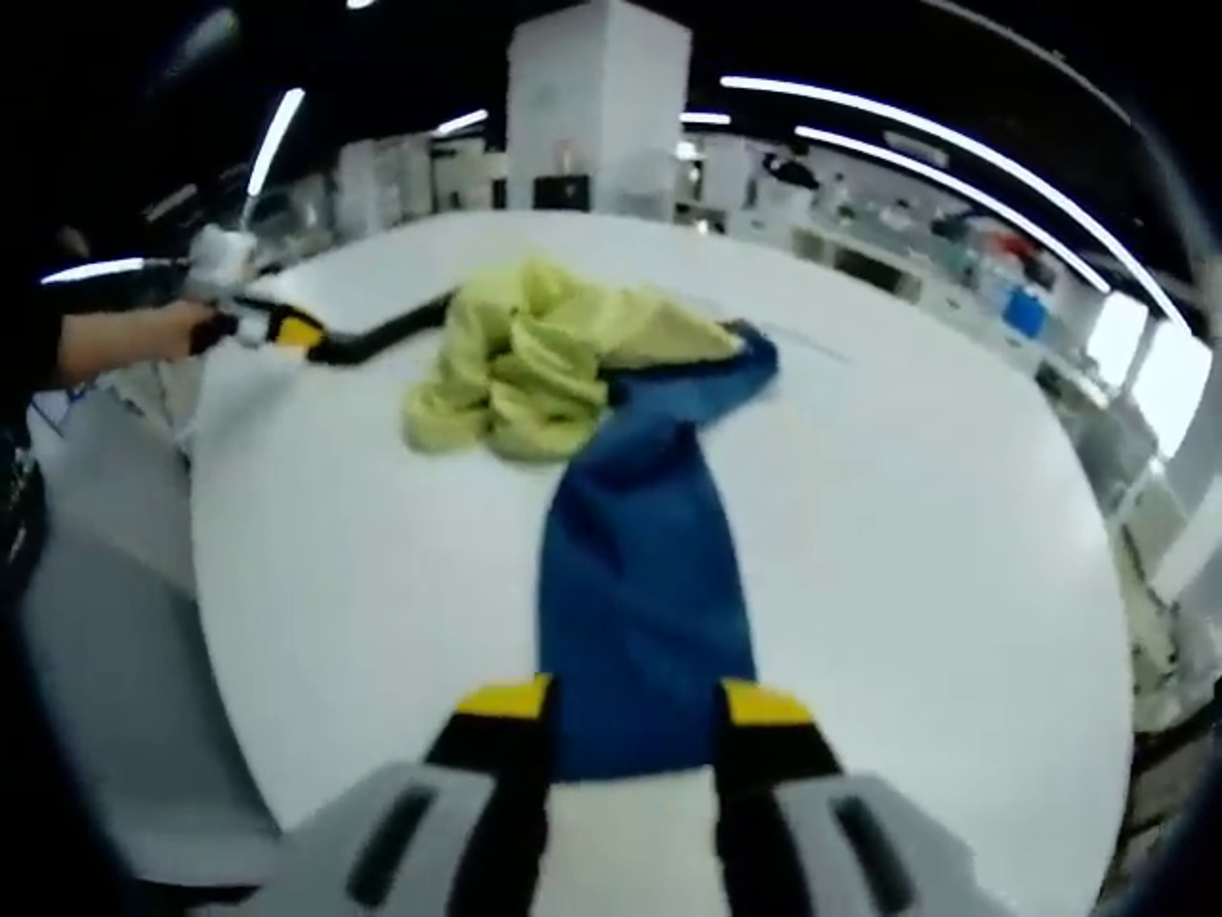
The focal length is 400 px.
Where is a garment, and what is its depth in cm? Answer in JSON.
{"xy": [642, 610], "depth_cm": 16.7}
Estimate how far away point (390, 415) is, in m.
0.266
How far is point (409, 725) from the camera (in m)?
0.126
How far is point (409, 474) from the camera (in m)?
0.223
